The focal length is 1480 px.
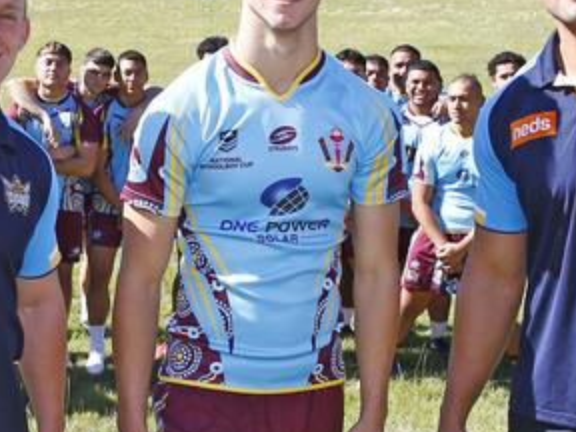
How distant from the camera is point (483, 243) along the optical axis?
15.5ft

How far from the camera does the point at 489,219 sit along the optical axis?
4.66 meters

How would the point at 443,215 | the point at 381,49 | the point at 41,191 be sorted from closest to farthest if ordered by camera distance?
the point at 41,191, the point at 443,215, the point at 381,49

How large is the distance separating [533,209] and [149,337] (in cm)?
124

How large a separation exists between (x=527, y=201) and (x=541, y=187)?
0.10 meters

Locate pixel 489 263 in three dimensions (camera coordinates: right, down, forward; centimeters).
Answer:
(64, 15, 472)

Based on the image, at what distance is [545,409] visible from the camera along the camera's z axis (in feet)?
14.6

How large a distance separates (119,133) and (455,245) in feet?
8.57

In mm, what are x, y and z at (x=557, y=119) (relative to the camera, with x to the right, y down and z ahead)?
(795, -287, 4375)

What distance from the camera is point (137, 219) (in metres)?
4.57

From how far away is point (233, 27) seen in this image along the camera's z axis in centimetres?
2466

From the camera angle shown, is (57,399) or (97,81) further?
(97,81)

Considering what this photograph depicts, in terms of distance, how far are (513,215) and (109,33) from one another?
772 inches

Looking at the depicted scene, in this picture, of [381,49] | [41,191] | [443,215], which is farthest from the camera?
[381,49]

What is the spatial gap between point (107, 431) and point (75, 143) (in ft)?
8.77

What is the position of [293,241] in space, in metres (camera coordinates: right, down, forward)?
(0.02, 0.08, 4.57)

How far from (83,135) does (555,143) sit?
6.50m

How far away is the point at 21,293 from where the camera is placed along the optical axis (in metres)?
4.51

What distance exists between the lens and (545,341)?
445cm

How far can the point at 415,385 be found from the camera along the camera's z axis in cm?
953

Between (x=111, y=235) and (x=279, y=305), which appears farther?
(x=111, y=235)

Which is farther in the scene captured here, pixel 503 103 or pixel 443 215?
pixel 443 215

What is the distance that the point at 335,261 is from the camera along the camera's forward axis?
4750mm
